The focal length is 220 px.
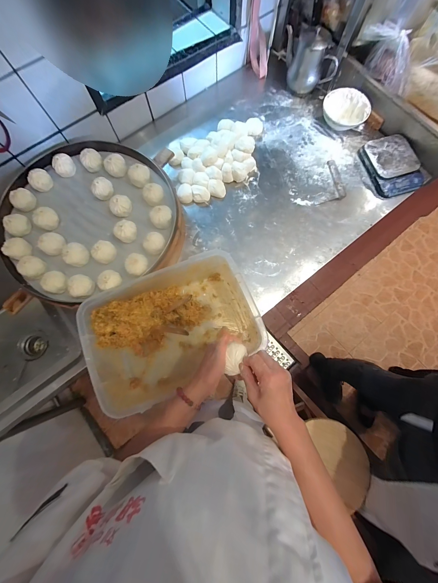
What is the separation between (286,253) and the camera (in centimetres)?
69.5

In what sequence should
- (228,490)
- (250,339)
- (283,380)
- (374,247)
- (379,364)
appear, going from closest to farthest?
1. (228,490)
2. (283,380)
3. (250,339)
4. (379,364)
5. (374,247)

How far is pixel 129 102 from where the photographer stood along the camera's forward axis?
0.739m

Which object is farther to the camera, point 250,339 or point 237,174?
point 237,174

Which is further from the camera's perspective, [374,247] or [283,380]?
[374,247]

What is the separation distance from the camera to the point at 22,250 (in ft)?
1.964

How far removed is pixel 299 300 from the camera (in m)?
1.471

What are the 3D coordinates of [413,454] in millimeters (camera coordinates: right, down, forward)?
(431, 363, 489)

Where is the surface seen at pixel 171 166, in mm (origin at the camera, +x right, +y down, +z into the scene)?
(-166, -441, 777)

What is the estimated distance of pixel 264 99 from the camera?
0.844 metres

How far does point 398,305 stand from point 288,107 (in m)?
1.344

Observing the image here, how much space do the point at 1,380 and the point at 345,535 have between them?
1.156m

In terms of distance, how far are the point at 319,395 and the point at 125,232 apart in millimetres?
1346

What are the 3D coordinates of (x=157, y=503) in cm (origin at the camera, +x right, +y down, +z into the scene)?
(-5.9, 20.2, 20.9)

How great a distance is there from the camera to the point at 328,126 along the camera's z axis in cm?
80.8

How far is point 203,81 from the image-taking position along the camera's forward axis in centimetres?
83.6

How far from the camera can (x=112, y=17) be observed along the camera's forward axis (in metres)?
1.309

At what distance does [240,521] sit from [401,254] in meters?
1.855

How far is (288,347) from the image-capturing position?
1397mm

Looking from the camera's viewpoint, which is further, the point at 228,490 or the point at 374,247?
the point at 374,247

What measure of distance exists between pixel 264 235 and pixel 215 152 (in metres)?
0.326

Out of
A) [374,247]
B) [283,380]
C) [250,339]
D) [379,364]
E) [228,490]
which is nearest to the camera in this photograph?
[228,490]

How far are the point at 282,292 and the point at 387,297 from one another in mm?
1201
